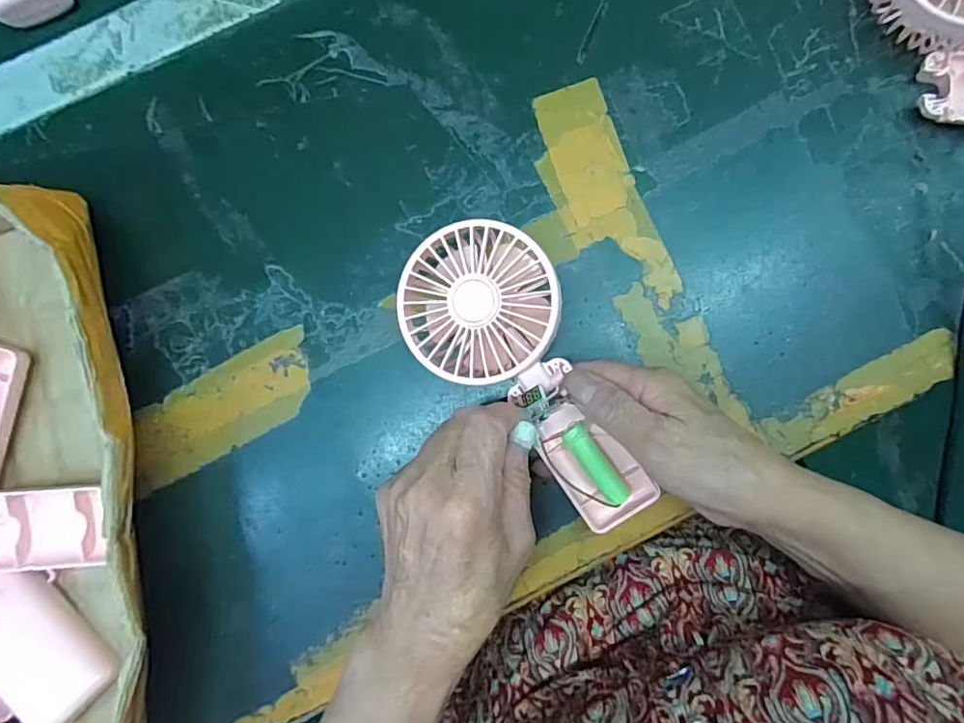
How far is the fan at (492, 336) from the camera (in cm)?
29.5
